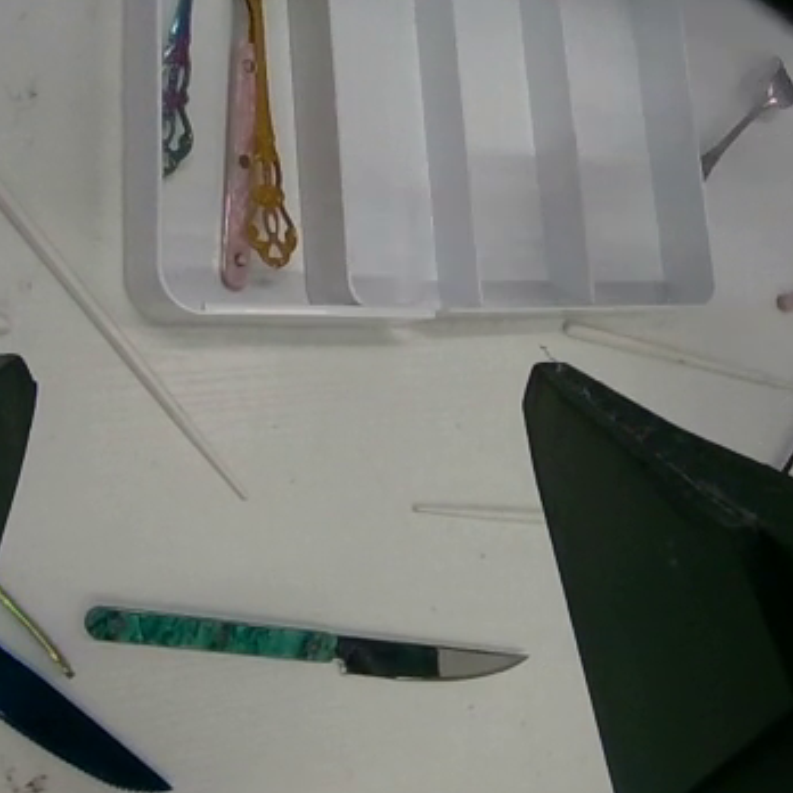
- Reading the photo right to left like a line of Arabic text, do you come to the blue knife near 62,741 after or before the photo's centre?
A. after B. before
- A.
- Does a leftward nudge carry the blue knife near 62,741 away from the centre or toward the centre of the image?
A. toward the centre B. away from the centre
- B.
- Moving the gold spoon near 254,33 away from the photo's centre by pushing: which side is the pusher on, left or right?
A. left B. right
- B.
